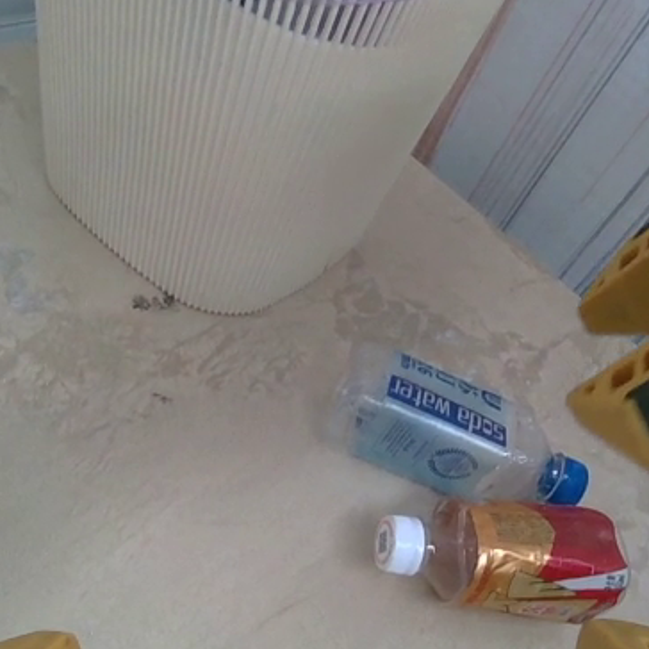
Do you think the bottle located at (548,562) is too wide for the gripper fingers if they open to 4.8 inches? No
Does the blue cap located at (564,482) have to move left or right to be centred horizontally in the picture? left
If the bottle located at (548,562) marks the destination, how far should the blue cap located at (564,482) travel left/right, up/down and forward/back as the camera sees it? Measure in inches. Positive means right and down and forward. -1.1, 1.4, -2.3
